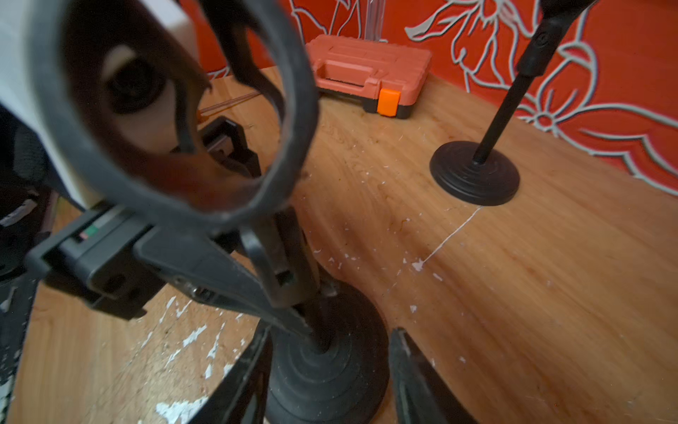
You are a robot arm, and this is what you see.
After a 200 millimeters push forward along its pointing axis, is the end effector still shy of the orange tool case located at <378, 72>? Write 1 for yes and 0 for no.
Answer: 1
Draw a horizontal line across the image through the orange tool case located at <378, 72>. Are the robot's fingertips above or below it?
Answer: below
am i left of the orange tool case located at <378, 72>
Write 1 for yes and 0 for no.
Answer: 1
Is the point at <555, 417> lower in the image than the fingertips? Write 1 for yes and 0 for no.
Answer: 1
